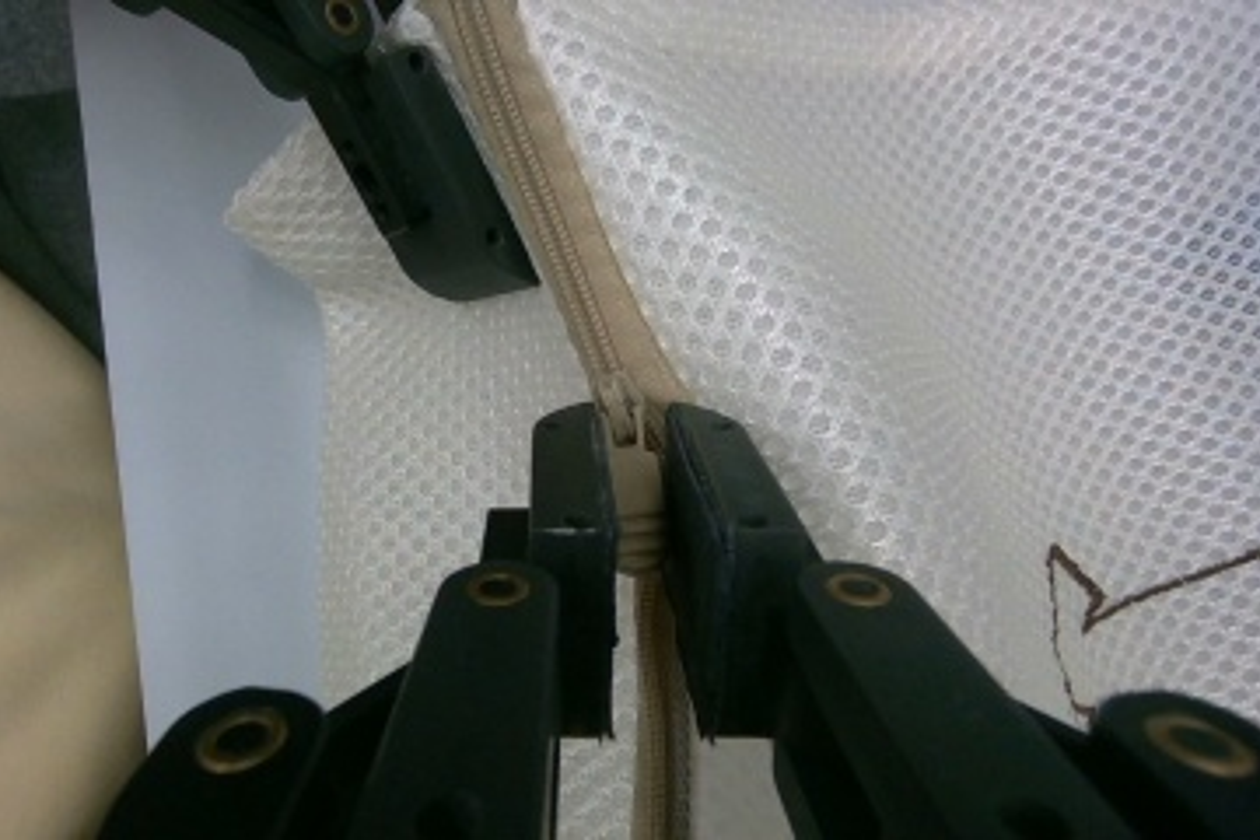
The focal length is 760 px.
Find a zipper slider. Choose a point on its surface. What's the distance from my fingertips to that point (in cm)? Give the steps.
Where the fingertips would meet: at (625, 463), depth: about 11.2 cm
Zipper slider: at (621, 400), depth: about 9.5 cm
Forward = object depth - fingertip depth = 9.5 - 11.2 = -1.7 cm
Right of the fingertips: about -0.2 cm
Down from the fingertips: about -0.9 cm
Total distance = sqrt(forward^2 + right^2 + down^2) = sqrt((-1.7)^2 + (-0.2)^2 + (-0.9)^2) = 1.9 cm
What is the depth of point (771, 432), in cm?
9.5
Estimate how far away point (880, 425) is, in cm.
9.7
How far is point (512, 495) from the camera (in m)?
0.141
